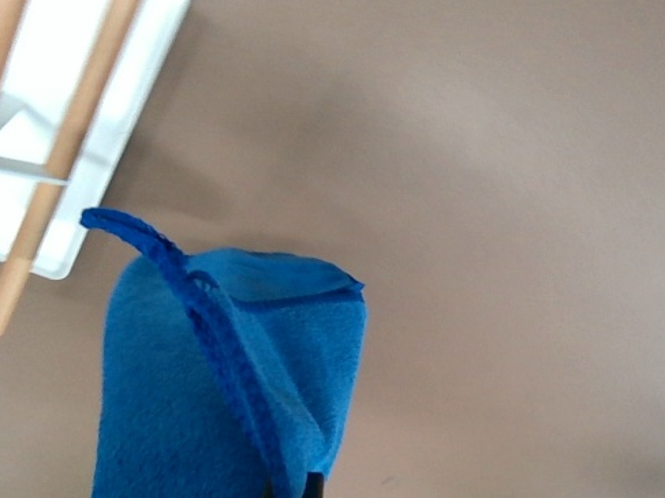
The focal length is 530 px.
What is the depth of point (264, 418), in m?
0.180
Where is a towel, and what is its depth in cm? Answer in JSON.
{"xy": [232, 345], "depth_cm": 20.2}
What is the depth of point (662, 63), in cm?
47.6
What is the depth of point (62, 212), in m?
0.407
